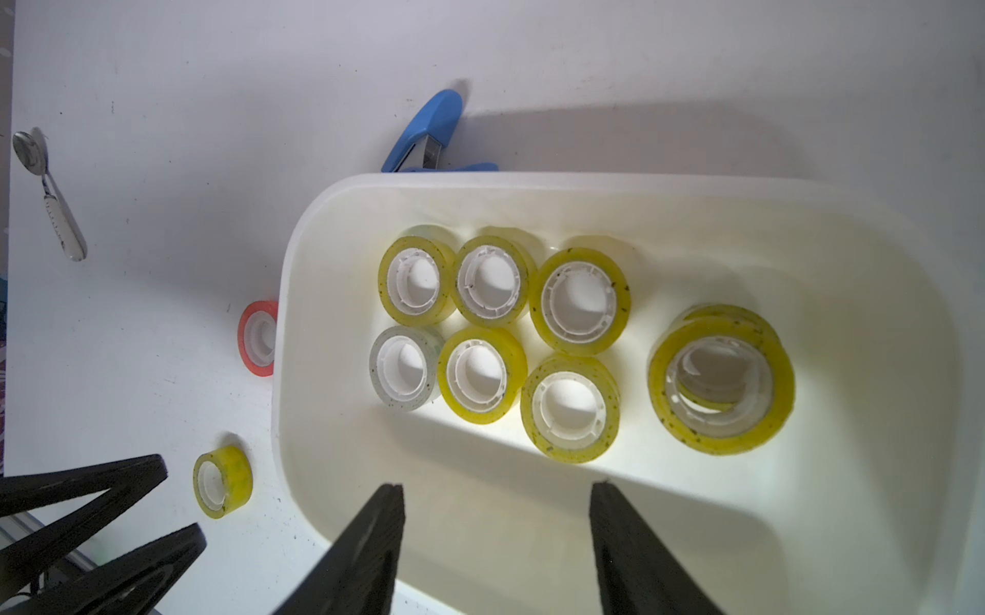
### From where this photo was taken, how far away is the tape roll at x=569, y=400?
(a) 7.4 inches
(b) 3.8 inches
(a)

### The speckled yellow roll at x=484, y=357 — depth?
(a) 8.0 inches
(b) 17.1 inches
(a)

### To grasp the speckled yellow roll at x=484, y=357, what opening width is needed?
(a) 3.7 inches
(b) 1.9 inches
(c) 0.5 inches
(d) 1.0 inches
(b)

